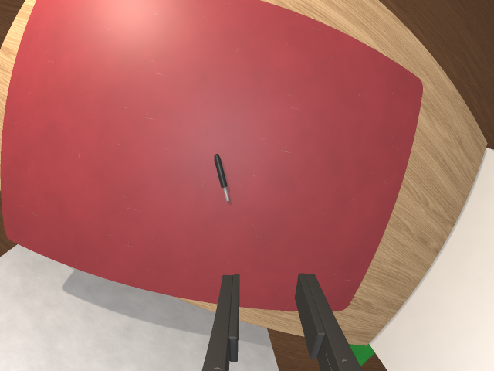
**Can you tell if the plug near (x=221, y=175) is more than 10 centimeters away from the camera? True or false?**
true

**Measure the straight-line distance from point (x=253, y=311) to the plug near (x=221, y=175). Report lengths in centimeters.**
22.2 centimeters

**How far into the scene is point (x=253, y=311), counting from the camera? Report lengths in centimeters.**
33.6 centimeters

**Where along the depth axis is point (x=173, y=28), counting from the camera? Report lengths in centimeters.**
22.9 centimeters

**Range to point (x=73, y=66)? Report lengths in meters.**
0.219 meters

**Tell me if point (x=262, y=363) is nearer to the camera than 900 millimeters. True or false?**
true

